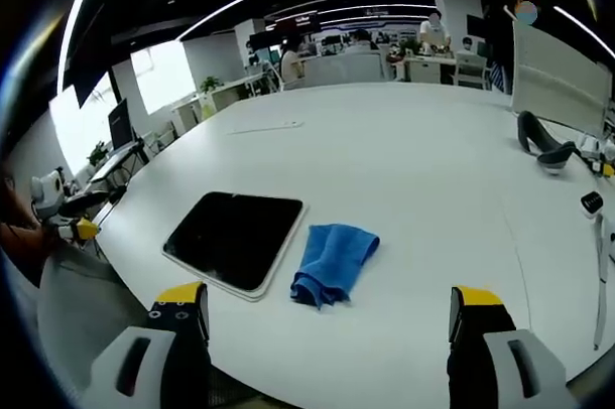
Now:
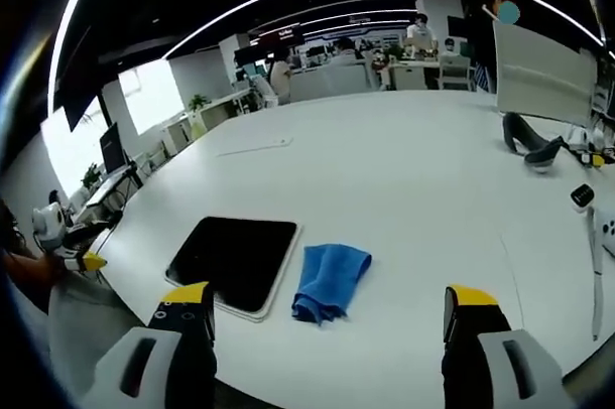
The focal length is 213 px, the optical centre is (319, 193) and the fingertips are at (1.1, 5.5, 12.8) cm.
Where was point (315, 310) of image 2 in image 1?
[315, 292]
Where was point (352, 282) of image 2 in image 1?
[357, 264]
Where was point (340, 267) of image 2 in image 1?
[345, 248]
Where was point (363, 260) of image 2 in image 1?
[370, 242]
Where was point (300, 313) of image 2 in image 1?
[300, 294]
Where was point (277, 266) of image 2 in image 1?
[279, 244]
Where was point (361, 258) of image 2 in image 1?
[368, 240]
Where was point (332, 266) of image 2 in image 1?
[337, 246]
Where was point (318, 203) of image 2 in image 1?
[326, 184]
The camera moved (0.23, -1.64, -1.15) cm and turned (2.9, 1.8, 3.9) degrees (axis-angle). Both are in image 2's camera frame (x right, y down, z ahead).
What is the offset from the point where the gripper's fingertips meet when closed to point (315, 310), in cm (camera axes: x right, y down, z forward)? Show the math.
Match in image 1: (315, 292)
Lens distortion: too large to triangulate
Depth ~ 20.0 cm
Right of the camera ~ -0.4 cm
Down from the camera ~ 12.3 cm
From the fingertips = (right, down, depth) - fingertips = (-0.4, 12.3, 20.0) - (1.1, 5.5, 12.8) = (-1.5, 6.8, 7.2) cm
Between the fingers? no
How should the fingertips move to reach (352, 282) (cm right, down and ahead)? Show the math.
Match in image 1: (357, 264)
Lens distortion: small
Corrected for the turn = (357, 264) rotated by (-2.9, -1.8, -3.9) degrees = (356, 273)
Shift in y = 273 - 282 = -9 px, too small to triangulate
Depth ~ 23.3 cm
Right of the camera ~ 3.9 cm
Down from the camera ~ 10.5 cm
From the fingertips = (right, down, depth) - fingertips = (3.9, 10.5, 23.3) - (1.1, 5.5, 12.8) = (2.8, 5.0, 10.5) cm
Between the fingers? no
